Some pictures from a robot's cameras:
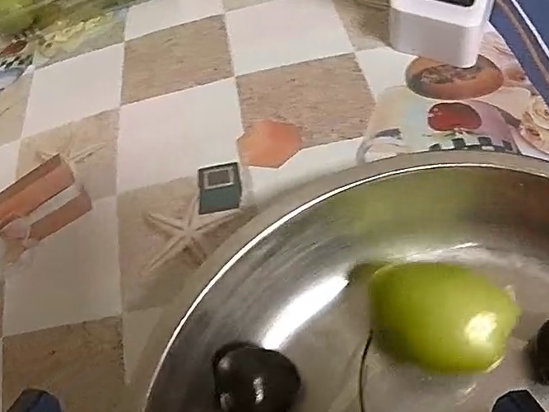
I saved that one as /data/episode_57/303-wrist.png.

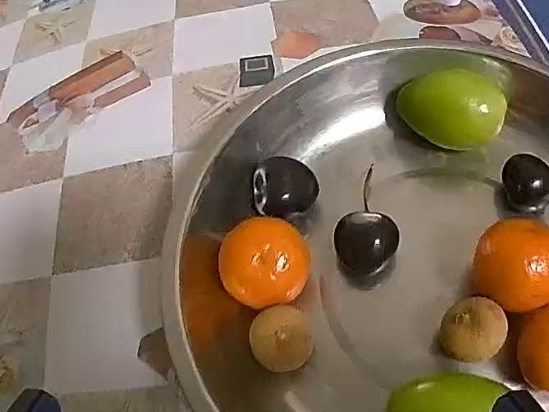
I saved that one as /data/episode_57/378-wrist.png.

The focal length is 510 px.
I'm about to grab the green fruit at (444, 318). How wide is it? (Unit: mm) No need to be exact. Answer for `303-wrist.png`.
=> 38mm
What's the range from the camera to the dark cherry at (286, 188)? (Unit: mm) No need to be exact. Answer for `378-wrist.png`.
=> 220mm
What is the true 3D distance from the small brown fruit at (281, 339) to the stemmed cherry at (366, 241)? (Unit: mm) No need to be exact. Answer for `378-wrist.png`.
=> 54mm
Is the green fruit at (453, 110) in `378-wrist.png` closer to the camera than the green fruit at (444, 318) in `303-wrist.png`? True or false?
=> false
